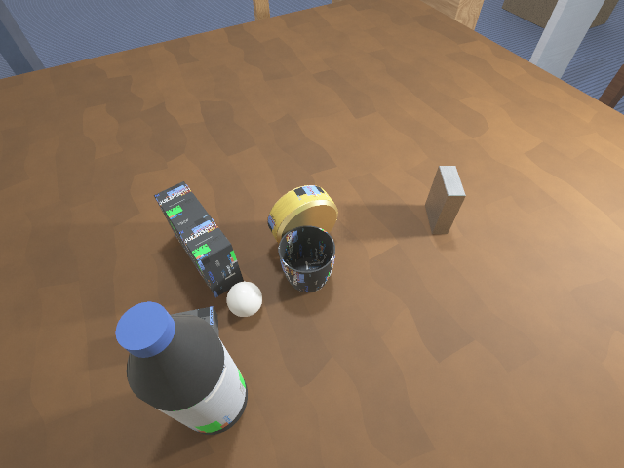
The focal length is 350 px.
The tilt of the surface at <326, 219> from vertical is 0°.
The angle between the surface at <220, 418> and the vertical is 0°.
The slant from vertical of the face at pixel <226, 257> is 0°.
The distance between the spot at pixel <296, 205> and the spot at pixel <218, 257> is 103 mm.
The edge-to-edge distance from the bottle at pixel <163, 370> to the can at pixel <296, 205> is 144 mm.
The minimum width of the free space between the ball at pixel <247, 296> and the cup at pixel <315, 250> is 33 mm.
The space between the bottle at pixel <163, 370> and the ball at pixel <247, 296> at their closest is 50 mm.
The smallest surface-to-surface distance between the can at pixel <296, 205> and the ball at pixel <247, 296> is 57 mm.
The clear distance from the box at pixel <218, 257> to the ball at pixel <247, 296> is 13 mm.
